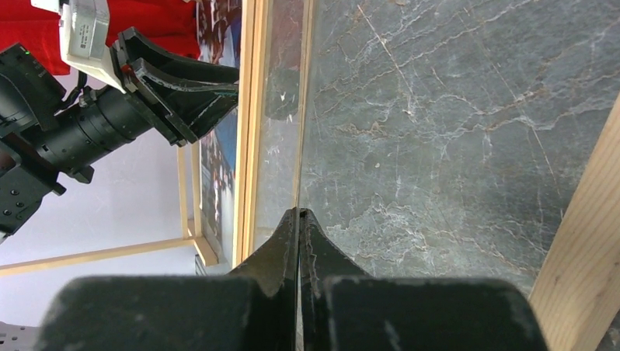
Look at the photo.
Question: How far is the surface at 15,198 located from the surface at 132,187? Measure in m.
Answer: 0.471 m

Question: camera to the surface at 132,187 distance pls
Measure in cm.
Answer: 76.0 cm

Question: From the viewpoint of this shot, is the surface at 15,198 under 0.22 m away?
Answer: no

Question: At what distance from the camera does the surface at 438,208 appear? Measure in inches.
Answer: 6.3 in

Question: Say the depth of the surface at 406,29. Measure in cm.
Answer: 17.0 cm

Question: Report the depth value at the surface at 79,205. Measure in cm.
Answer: 72.0 cm

